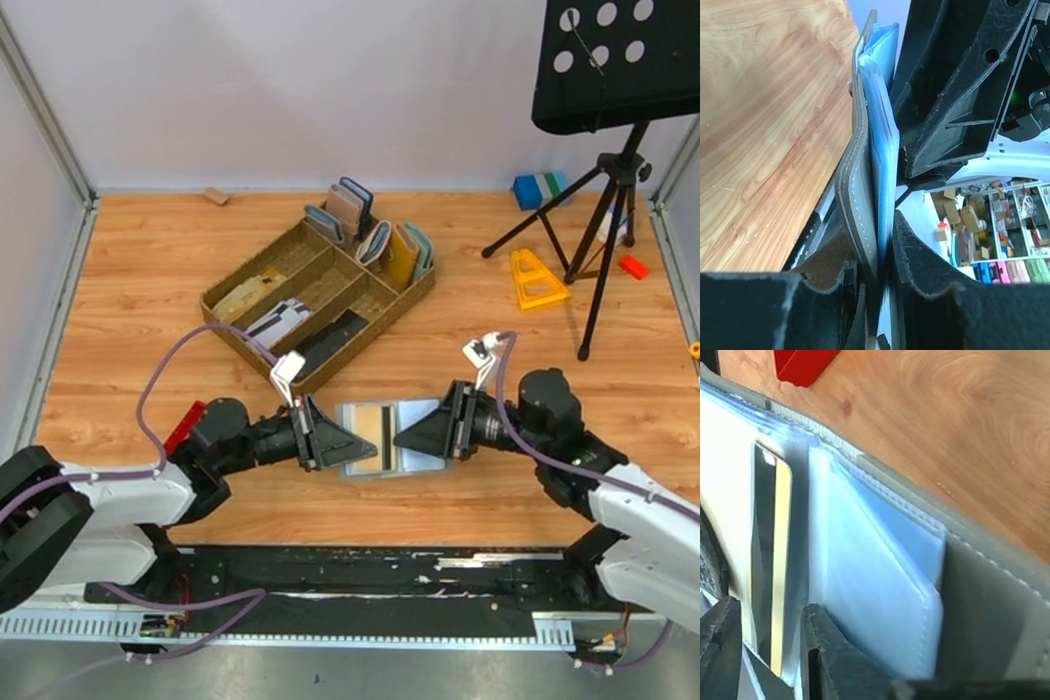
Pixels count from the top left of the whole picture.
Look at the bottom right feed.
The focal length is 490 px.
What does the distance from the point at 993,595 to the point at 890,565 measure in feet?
0.08

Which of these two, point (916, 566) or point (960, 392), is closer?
point (916, 566)

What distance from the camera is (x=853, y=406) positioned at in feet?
1.28

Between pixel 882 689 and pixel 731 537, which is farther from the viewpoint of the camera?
pixel 731 537

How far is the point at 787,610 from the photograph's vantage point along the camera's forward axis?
14.5cm

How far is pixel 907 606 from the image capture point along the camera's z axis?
4.41 inches

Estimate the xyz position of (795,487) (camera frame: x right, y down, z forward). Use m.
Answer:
(-0.021, -0.010, 0.126)

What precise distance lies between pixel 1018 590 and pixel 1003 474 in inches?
7.34

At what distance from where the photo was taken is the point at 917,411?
0.33 m

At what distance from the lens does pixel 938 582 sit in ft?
0.36

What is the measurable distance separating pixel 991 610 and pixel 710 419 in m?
0.10

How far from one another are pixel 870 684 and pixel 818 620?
0.04m

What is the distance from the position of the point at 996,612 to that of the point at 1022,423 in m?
0.19

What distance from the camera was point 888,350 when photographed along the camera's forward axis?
1.205 ft

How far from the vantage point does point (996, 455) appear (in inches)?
11.05

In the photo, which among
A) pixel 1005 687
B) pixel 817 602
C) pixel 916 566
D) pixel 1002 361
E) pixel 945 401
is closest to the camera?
pixel 1005 687

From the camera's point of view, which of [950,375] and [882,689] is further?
[950,375]

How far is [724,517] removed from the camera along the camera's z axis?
158mm

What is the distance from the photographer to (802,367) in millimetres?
420

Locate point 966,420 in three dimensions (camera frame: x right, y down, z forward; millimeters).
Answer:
(51, -60, 300)

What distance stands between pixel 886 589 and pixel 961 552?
22 millimetres

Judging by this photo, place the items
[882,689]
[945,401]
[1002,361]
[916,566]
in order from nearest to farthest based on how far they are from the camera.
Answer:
1. [882,689]
2. [916,566]
3. [1002,361]
4. [945,401]

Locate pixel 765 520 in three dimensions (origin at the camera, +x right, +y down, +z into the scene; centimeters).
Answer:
(-3.2, -0.1, 13.8)
